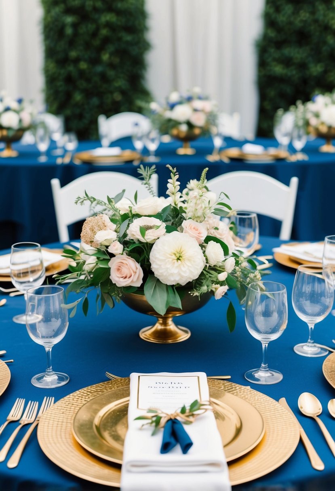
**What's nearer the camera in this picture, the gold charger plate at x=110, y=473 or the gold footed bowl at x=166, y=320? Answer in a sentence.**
Of the gold charger plate at x=110, y=473 and the gold footed bowl at x=166, y=320, the camera is closer to the gold charger plate.

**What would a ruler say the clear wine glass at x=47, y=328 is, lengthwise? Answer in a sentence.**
At its longest, the clear wine glass at x=47, y=328 measures roughly 0.15 m.

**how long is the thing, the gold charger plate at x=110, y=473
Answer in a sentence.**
Tip to tip, the gold charger plate at x=110, y=473 measures about 0.35 m.

